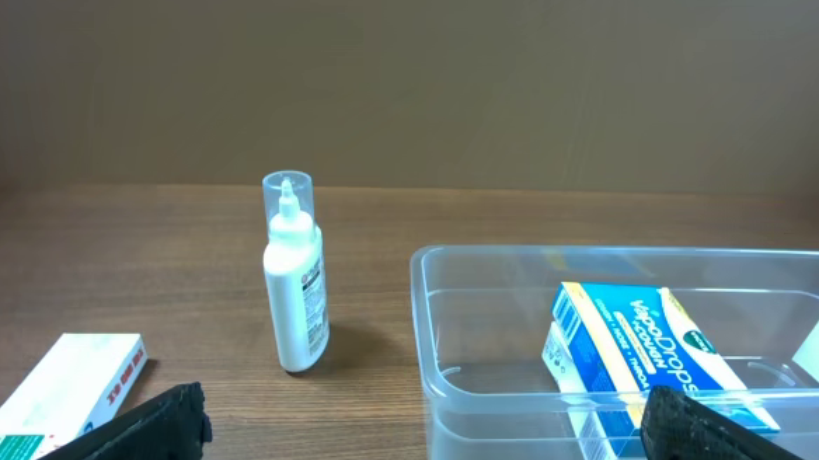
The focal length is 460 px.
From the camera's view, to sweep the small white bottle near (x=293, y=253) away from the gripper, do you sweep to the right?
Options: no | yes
no

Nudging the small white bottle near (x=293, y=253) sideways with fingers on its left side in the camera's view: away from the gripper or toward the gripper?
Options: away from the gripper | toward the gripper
toward the gripper

